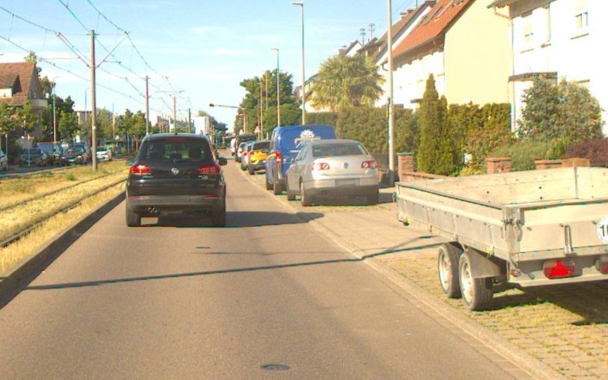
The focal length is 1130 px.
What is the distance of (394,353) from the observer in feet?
28.1

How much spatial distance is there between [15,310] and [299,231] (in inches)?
375

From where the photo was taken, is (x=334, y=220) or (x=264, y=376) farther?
(x=334, y=220)

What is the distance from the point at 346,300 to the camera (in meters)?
11.3

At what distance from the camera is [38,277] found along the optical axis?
12.8m

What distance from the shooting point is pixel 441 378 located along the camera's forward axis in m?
7.60

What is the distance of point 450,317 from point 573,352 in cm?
205

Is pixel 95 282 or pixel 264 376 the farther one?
pixel 95 282

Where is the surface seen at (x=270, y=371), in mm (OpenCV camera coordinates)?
(-234, 1176, 7767)

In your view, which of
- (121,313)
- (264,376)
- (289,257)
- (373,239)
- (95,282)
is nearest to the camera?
(264,376)

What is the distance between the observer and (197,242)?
17.4m

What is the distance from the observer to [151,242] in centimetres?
1737

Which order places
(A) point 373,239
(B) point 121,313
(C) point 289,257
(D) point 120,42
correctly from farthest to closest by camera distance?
(D) point 120,42
(A) point 373,239
(C) point 289,257
(B) point 121,313

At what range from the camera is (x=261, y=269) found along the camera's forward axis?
1392cm

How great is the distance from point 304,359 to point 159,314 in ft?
7.64

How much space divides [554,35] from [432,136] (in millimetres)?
8280

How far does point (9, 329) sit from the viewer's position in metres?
9.25

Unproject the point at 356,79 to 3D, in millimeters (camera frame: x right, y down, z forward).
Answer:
(2492, -5031, 54307)

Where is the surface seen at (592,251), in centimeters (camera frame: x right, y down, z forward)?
(223, 45, 913)

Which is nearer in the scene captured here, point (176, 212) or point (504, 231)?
point (504, 231)

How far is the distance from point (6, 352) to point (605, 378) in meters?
4.16

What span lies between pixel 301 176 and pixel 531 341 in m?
18.0

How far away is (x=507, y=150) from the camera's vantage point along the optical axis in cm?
2629
